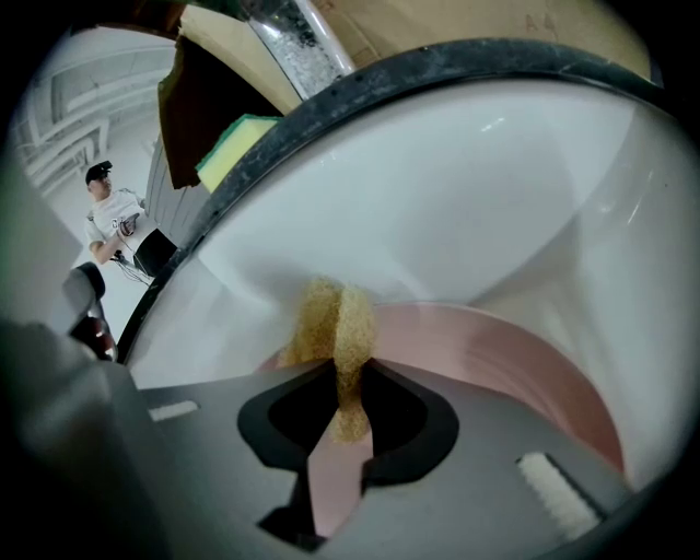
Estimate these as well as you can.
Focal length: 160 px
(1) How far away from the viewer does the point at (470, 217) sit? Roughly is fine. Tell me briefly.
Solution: 70mm or so.
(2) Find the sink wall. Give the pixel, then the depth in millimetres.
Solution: (459, 198), 66mm
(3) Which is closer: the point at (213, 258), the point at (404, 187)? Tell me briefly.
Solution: The point at (404, 187), I think.
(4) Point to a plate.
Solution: (492, 354)
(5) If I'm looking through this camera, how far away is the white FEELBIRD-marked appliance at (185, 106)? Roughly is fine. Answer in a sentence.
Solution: I'd need a view that shows the white FEELBIRD-marked appliance, and this one doesn't.
